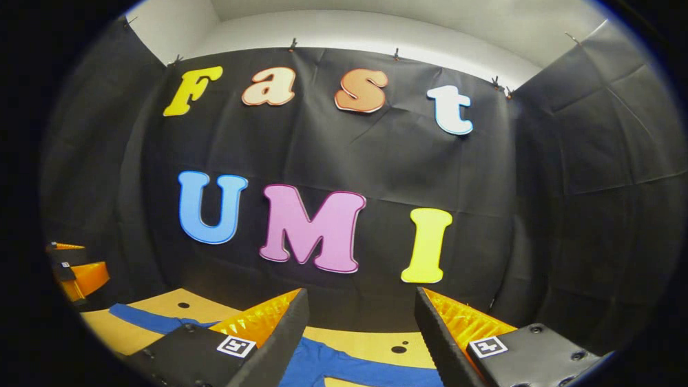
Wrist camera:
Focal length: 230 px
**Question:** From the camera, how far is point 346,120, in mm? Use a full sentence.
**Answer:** The estimated depth of point 346,120 from the camera is 799 mm.

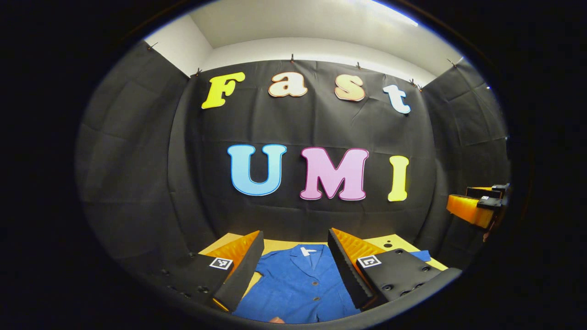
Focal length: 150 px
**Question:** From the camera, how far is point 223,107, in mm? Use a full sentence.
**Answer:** The estimated depth of point 223,107 from the camera is 797 mm.

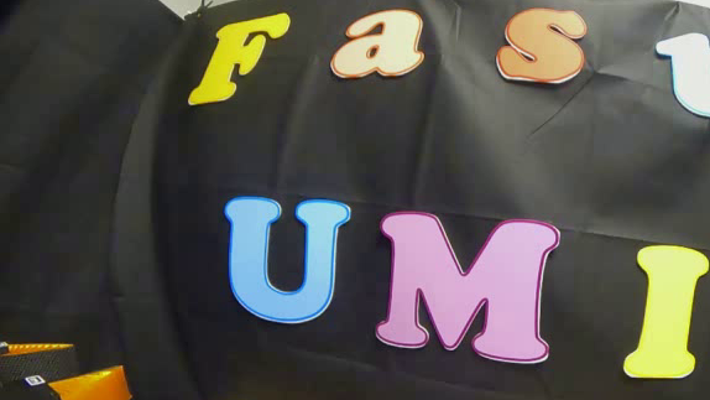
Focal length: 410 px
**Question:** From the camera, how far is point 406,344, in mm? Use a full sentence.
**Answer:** The estimated depth of point 406,344 from the camera is 764 mm.

